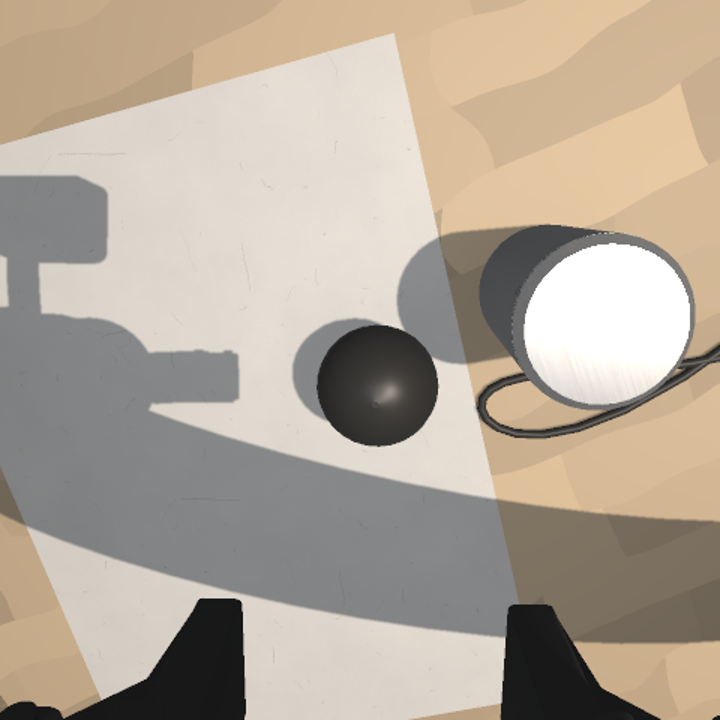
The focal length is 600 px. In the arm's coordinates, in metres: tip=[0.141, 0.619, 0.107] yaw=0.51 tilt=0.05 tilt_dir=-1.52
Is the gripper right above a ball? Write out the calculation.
Ball: pixel (377, 386)
Going straight down, the gripper lands at: (388, 368)
Error right in the picture ~ -0.004 m
Error up in the picture ~ -0.008 m
Picture right, in the arm's axes = (cos(yaw), sin(yaw)) = (cos(0.51), sin(0.51)) = (0.873, 0.488)
Picture up, in the arm's axes = (-sin(yaw), cos(yaw)) = (-0.488, 0.873)
Move = error right * picture right + error up * picture up = -0.004 * (0.873, 0.488) + (-0.008) * (-0.488, 0.873) = (0.000, -0.009) m
New position = tip + move = (0.141, 0.619) + (0.000, -0.009) = (0.141, 0.610) m
Distance to move = sqrt(0.000**2 + (-0.009)**2) = 0.009 m
Lined up (within 0.02 m)? 0.009 < 0.02, so yes
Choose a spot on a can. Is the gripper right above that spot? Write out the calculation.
Can: pixel (588, 312)
Going straight down, the gripper lands at: (388, 368)
Error right in the picture ~ 0.081 m
Error up in the picture ~ 0.038 m
Picture right, in the arm's axes = (cos(yaw), sin(yaw)) = (cos(0.51), sin(0.51)) = (0.873, 0.488)
Picture up, in the arm's axes = (-sin(yaw), cos(yaw)) = (-0.488, 0.873)
Move = error right * picture right + error up * picture up = 0.081 * (0.873, 0.488) + 0.038 * (-0.488, 0.873) = (0.052, 0.073) m
New position = tip + move = (0.141, 0.619) + (0.052, 0.073) = (0.193, 0.692) m
Distance to move = sqrt(0.052**2 + 0.073**2) = 0.090 m
Lined up (within 0.02 m)? 0.090 >= 0.02, so no
